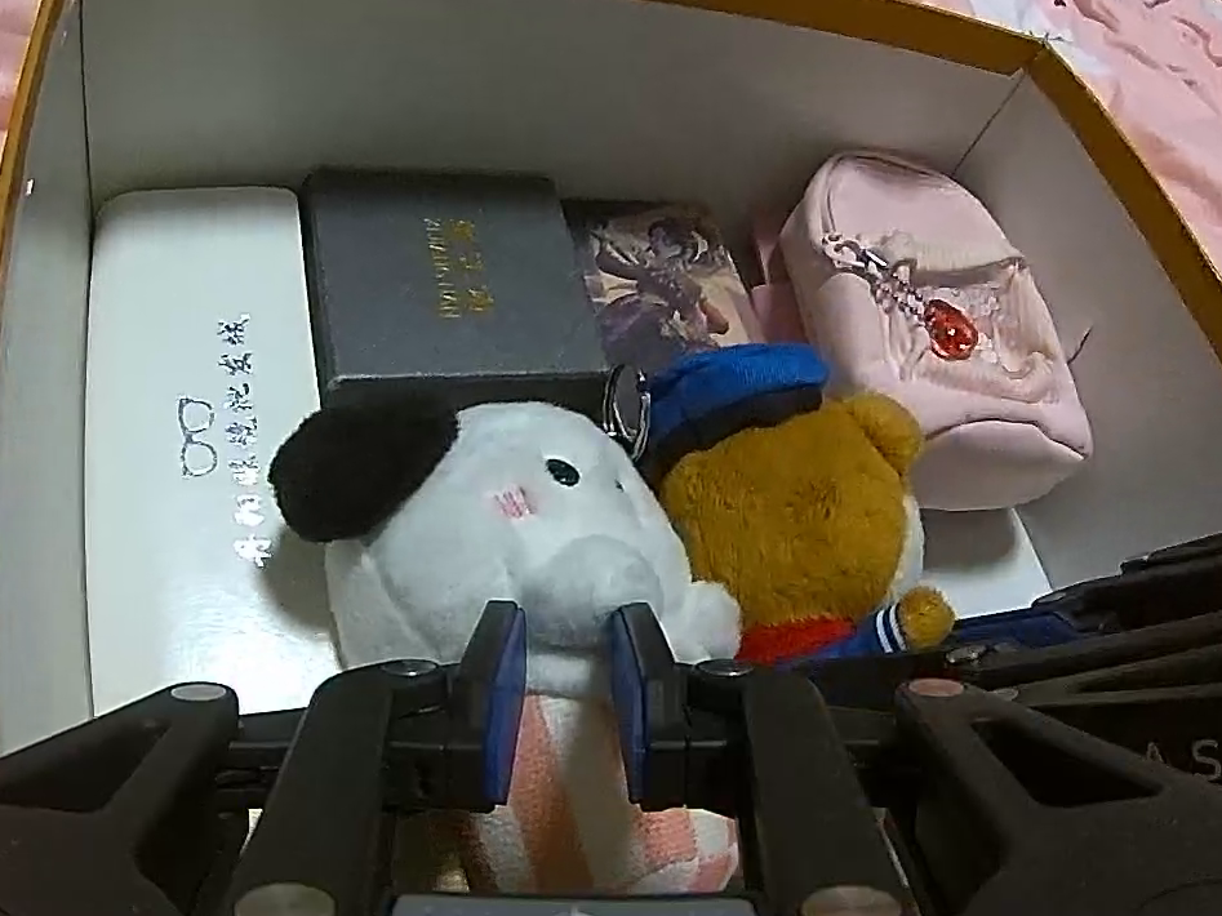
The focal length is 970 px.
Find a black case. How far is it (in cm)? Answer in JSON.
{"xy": [441, 280], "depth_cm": 24.8}
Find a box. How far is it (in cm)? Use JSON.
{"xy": [205, 47], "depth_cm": 21.3}
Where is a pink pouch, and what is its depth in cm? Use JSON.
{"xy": [923, 310], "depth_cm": 26.9}
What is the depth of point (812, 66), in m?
0.275
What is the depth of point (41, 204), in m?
0.154
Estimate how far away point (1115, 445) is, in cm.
27.3
